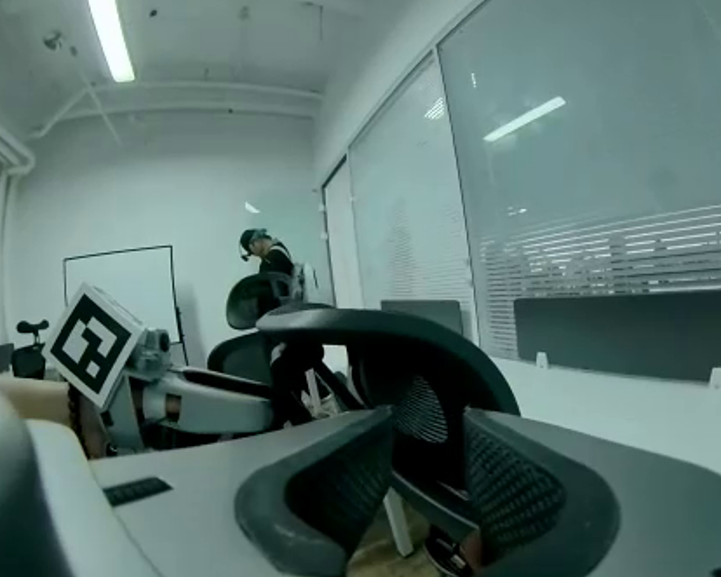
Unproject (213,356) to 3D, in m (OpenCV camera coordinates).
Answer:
(-0.457, 0.205, 0.786)

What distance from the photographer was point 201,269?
2829 mm

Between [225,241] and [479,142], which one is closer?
[479,142]

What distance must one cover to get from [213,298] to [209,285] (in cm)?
15.5

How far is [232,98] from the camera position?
8.958 ft

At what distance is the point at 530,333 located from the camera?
2.655ft

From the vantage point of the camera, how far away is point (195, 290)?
2806mm

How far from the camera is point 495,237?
94.4 cm

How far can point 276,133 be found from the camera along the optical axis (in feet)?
10.180

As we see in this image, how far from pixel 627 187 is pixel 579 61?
468 millimetres

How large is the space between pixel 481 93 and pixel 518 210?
56.9cm

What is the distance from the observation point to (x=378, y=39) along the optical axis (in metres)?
1.593

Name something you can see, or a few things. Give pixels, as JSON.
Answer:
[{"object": "chair", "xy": [387, 340]}]

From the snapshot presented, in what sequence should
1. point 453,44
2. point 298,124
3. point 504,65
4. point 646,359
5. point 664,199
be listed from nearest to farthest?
point 664,199
point 646,359
point 504,65
point 453,44
point 298,124

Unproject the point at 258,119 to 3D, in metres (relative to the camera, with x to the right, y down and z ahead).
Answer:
(-1.389, -2.103, 3.031)

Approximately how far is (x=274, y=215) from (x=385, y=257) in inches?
72.82

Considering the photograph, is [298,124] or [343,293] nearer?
[343,293]

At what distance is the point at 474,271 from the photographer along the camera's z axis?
106.7 centimetres
